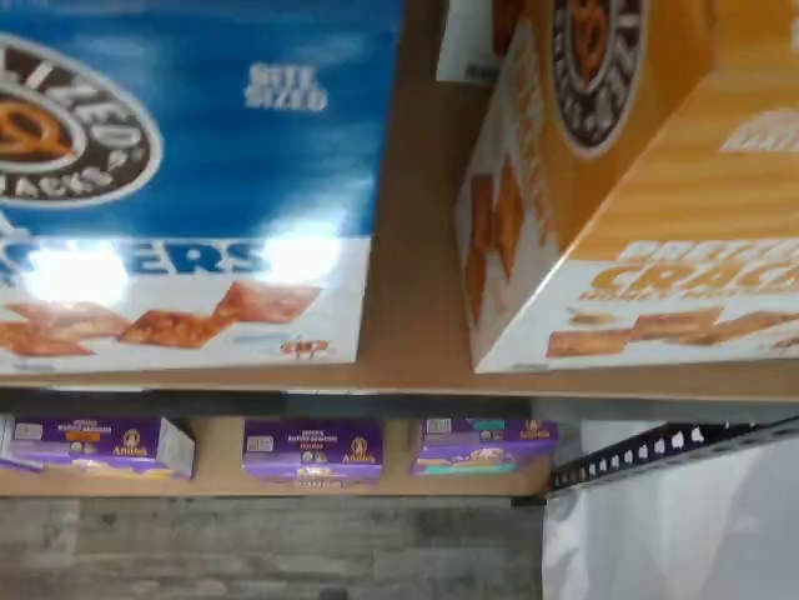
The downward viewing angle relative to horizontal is 72 degrees.
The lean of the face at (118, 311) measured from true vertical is 2 degrees.
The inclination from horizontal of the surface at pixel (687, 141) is 89 degrees.
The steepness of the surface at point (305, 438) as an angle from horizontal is 2 degrees.
